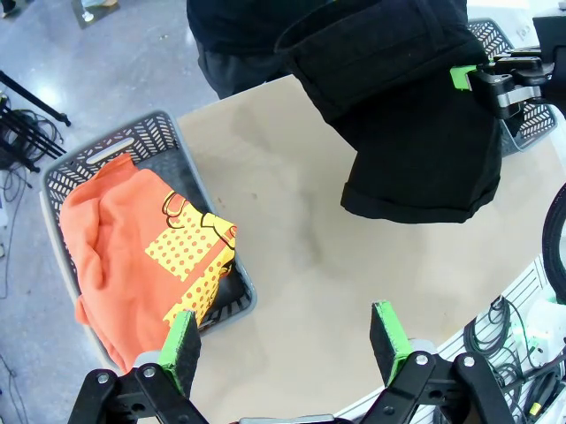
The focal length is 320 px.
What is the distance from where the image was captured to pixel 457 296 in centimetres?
54.7

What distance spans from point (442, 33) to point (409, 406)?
27.8 centimetres

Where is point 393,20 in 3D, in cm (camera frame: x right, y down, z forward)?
(9.8, -17.0, 23.5)

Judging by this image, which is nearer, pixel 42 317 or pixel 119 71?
pixel 42 317

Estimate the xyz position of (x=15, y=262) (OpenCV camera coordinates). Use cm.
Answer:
(-136.1, 25.2, 121.5)

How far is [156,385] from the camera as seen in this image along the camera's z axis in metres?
0.082

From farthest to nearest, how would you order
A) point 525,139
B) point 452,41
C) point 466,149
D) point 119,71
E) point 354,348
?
point 119,71
point 525,139
point 354,348
point 466,149
point 452,41

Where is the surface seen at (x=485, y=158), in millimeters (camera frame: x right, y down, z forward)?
(212, -57, 284)

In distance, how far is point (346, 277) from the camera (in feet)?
1.727

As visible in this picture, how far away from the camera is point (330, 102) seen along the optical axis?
328mm

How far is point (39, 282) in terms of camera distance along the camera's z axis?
1.221 meters

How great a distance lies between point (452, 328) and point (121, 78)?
5.796ft

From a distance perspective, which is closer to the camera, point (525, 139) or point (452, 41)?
point (452, 41)

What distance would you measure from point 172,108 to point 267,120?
1.084 meters

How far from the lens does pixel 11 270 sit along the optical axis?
1.203 meters

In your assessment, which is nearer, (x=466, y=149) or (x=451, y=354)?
(x=466, y=149)

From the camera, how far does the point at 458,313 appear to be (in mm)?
541

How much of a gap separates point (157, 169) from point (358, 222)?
35.7 centimetres

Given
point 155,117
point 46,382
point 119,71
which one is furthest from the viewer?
point 119,71

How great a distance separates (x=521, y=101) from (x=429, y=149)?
149 mm

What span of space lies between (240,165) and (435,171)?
323 millimetres

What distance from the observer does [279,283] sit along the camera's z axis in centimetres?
51.2

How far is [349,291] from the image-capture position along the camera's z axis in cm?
52.3
